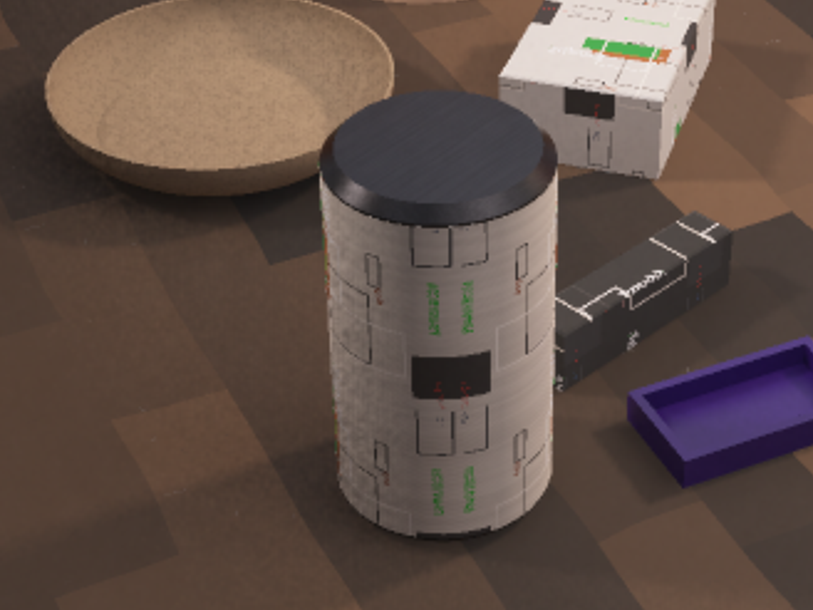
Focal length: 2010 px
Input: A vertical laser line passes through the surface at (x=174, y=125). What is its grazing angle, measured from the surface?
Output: Roughly 90°
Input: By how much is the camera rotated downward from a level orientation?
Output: Roughly 37°
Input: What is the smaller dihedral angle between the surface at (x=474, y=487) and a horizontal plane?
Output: Roughly 90°
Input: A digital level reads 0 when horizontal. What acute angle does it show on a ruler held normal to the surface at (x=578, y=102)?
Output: Roughly 1°
